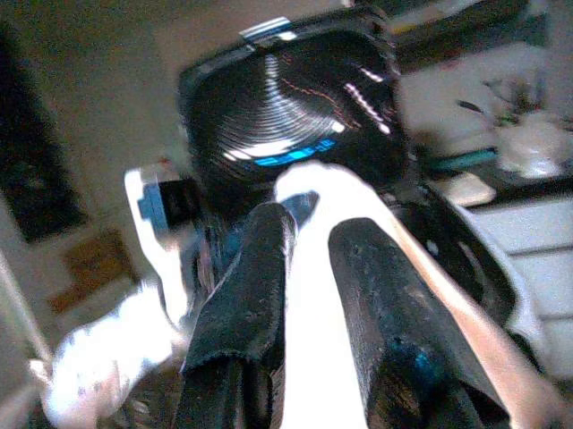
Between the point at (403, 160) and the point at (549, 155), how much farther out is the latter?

Approximately 36 cm

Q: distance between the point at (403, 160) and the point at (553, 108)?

Approximately 103 cm

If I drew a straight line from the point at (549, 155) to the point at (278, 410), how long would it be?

Approximately 130 cm

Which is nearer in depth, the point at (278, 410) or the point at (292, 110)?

The point at (278, 410)

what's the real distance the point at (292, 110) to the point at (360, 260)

Approximately 71 cm

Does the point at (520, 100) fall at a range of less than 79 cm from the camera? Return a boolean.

False

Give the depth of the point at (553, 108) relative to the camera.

Approximately 135 cm

